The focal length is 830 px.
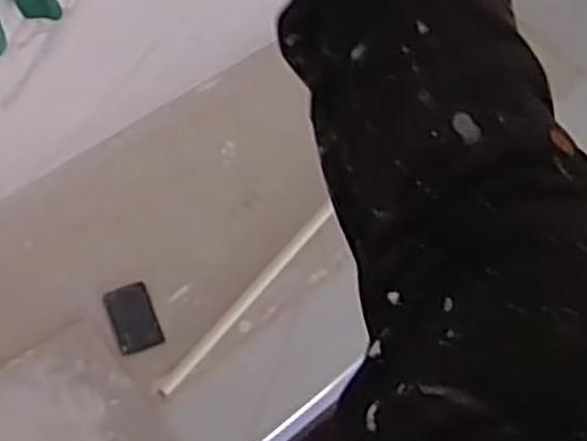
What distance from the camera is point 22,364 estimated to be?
1352 millimetres

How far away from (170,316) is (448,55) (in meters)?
1.16

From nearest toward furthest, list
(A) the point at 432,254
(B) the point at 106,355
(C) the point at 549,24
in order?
(A) the point at 432,254 → (B) the point at 106,355 → (C) the point at 549,24

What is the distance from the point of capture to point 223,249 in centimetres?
150.0

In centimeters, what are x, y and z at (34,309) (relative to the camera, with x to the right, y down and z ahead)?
(-44.8, 15.5, 146.6)

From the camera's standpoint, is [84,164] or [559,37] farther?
[559,37]

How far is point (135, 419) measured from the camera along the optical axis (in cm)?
131.2

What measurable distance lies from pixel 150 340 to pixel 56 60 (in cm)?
47.5

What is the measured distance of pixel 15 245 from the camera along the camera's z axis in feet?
4.79

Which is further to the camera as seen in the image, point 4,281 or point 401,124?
point 4,281

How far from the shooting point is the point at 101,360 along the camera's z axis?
1.36 meters

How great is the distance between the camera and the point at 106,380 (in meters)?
1.35

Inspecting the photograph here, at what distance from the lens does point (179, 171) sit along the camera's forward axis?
4.921ft

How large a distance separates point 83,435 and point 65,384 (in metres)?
0.09

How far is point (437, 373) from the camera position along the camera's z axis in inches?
9.59

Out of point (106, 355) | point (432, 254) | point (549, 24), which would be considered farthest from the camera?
point (549, 24)

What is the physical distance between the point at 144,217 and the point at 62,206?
0.14 metres

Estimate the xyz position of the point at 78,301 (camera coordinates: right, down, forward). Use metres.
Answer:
(-0.376, 0.142, 1.478)

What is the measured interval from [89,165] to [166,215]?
0.520 ft

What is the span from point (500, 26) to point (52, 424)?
45.33 inches

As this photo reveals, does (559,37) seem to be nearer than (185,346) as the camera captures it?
No

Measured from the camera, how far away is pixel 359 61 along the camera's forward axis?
0.31 m

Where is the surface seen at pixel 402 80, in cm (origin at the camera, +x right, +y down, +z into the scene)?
(3.9, -5.0, 29.6)
